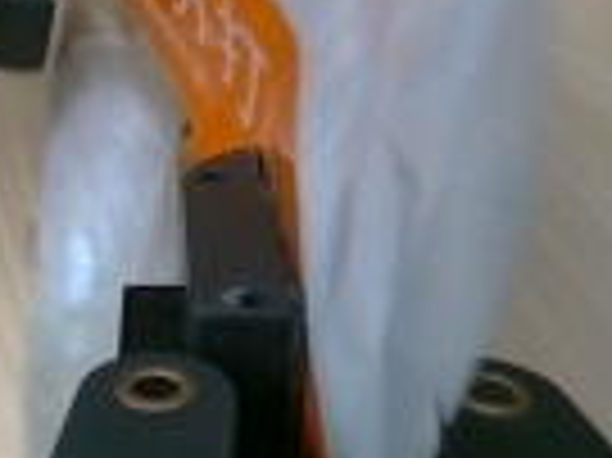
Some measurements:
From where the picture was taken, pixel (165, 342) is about 9 centimetres away.
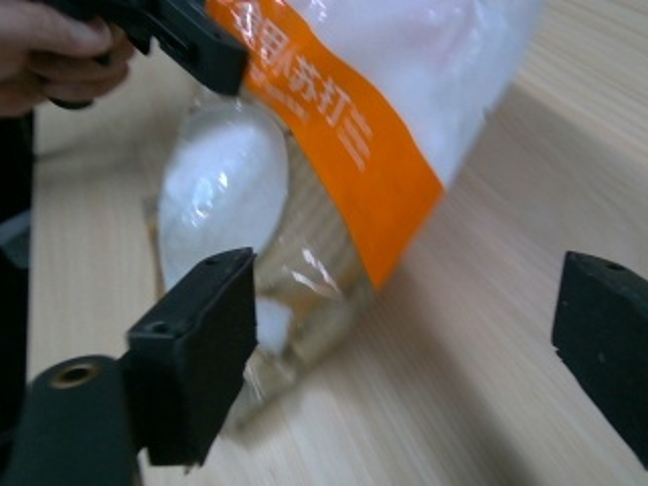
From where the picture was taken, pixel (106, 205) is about 29 centimetres away.
